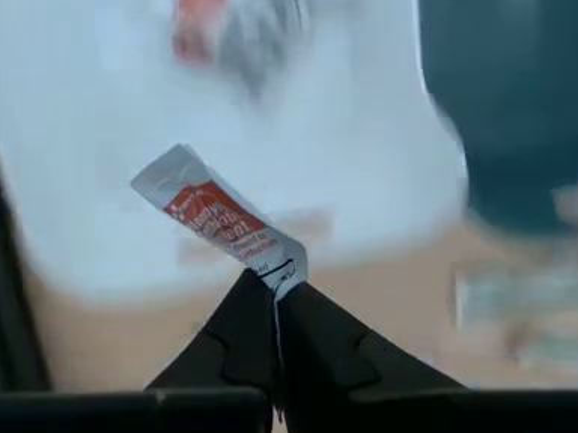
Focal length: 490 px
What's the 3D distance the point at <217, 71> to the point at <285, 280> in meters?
0.122

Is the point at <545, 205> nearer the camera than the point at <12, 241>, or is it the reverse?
point at <12, 241>

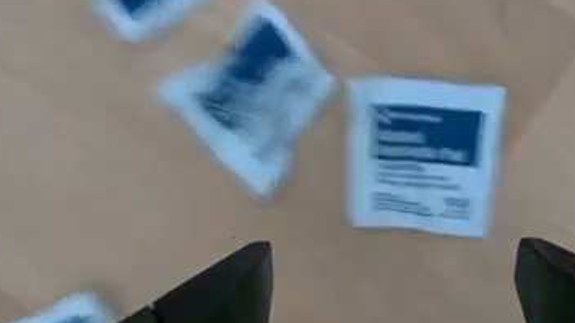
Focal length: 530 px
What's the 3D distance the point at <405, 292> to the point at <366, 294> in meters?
0.013

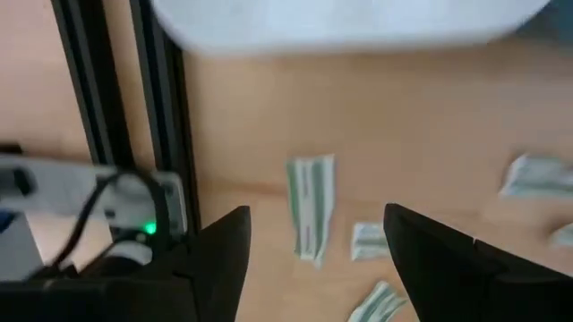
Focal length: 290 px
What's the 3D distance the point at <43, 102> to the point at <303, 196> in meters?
0.223

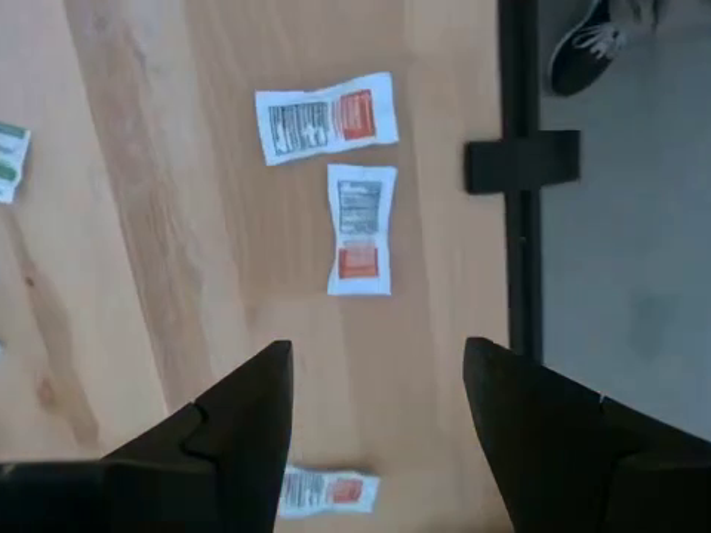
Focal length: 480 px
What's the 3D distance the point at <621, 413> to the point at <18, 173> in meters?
0.223

